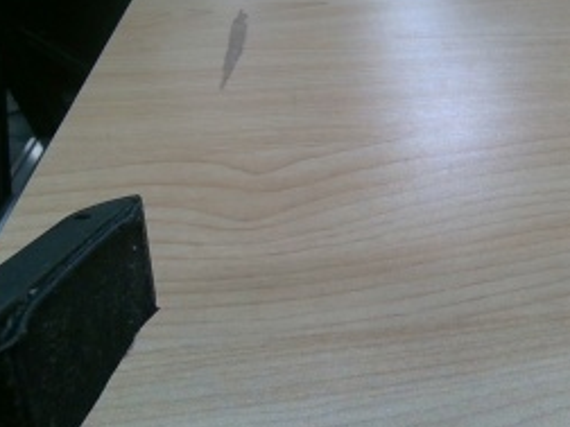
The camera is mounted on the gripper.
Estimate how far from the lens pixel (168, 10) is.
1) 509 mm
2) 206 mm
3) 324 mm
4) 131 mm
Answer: 3
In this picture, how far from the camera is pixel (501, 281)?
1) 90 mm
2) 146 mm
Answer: 2
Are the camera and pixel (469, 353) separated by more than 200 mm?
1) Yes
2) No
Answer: 2
